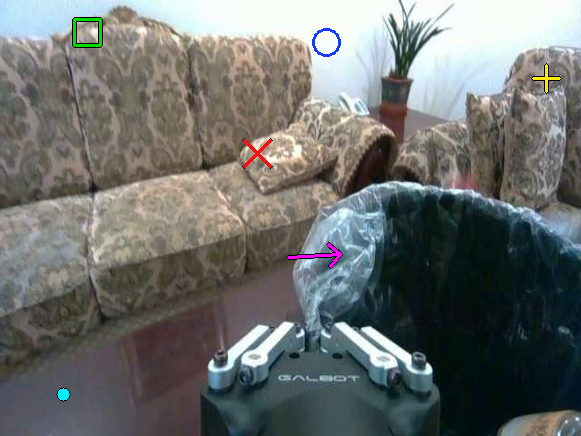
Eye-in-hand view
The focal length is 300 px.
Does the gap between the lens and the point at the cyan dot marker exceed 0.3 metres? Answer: Yes.
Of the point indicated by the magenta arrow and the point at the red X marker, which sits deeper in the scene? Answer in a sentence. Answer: The point at the red X marker is the farther one.
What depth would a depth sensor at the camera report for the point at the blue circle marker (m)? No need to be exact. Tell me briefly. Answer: Somewhere near 2.2 metres.
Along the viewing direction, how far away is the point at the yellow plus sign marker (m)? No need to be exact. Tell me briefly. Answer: About 1.5 metres from the camera.
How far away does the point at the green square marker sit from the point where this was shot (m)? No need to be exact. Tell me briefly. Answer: Looks like 1.3 metres.
